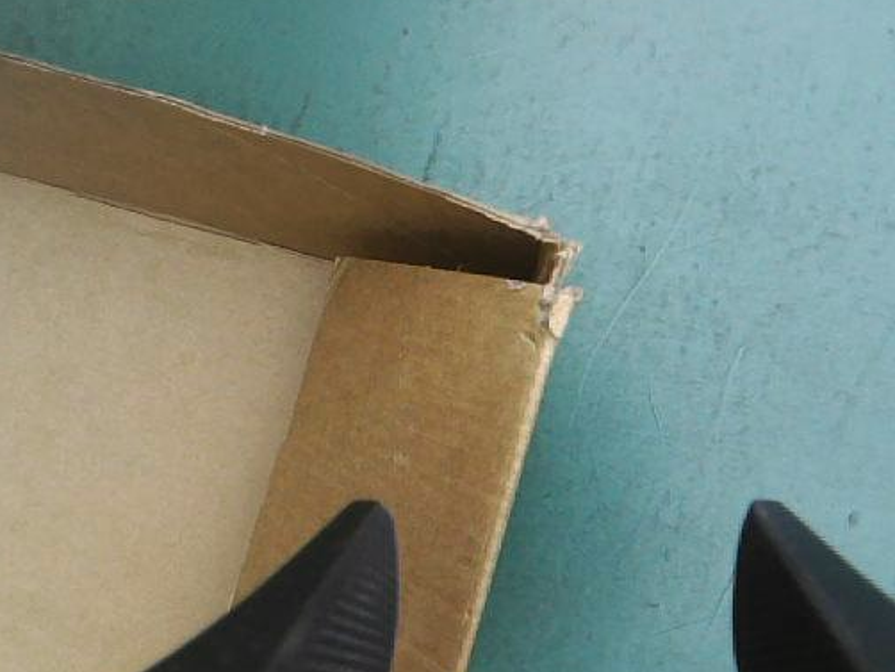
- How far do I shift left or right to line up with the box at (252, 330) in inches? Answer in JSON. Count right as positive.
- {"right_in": -4.0}
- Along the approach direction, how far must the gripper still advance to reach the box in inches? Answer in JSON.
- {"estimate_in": 6.8}
